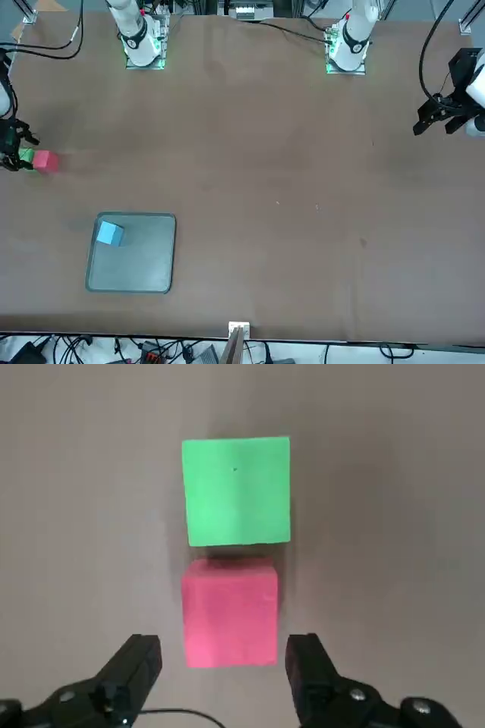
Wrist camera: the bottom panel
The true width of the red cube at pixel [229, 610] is 6 cm.
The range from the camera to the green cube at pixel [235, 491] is 17 cm.
